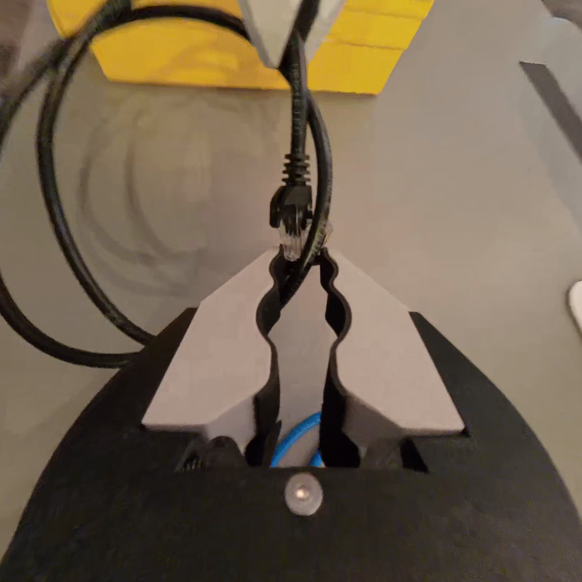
> Which lies at the greater depth: the spot at <210, 460> or the spot at <556, 211>?
The spot at <556, 211>.
> Which lies at the greater depth: the spot at <242, 393> or the spot at <186, 182>?
The spot at <186, 182>.
> Which lies at the greater depth: the spot at <164, 203> or the spot at <215, 370>?
The spot at <164, 203>.
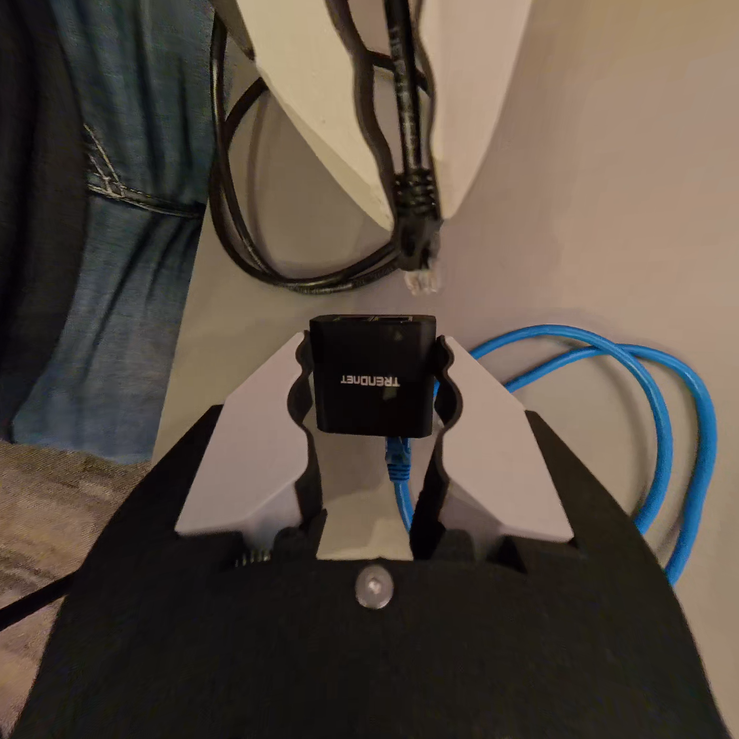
> Which lies at the greater depth: the spot at <599, 305> or the spot at <246, 441>?
The spot at <599, 305>.
> Which lies at the greater depth: the spot at <466, 54> or the spot at <57, 287>?
The spot at <57, 287>.
> Which lies at the greater depth: the spot at <8, 349> or the spot at <574, 48>?
The spot at <8, 349>.
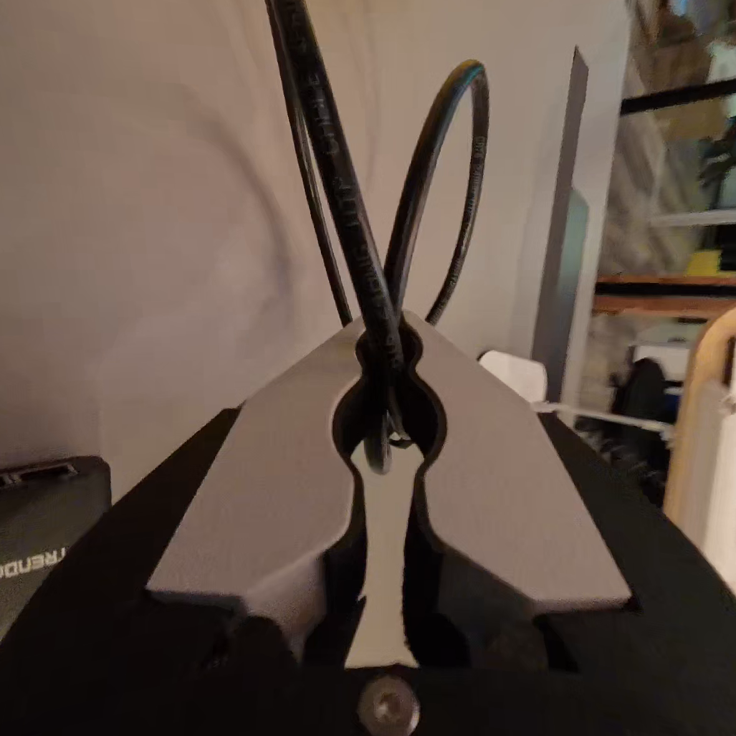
> Which lies at the greater depth: the spot at <108, 95> or the spot at <220, 313>?
The spot at <220, 313>.
> Which lies at the greater depth: the spot at <370, 419> or the spot at <648, 417>?
The spot at <648, 417>.
> Which lies at the greater depth: the spot at <28, 515> or the spot at <566, 177>?
The spot at <566, 177>.
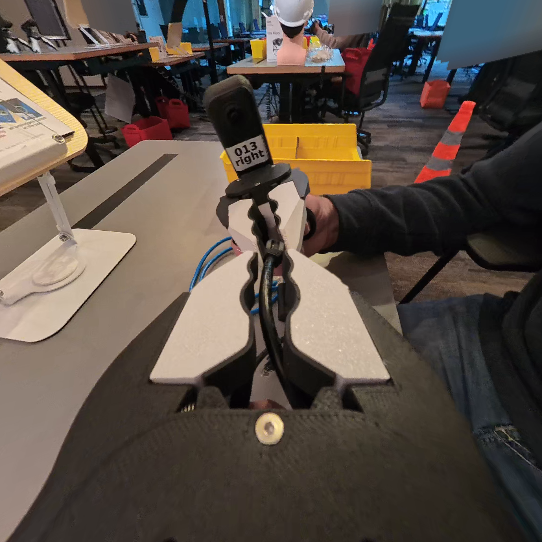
> Which lies at the greater depth: the spot at <428, 341> or the spot at <211, 167>?
The spot at <211, 167>.
> Which lies at the greater depth: the spot at <26, 410> or the spot at <272, 265>?
The spot at <26, 410>.
> Which lies at the greater depth: the spot at <333, 258> or the spot at <459, 410>?
The spot at <333, 258>.
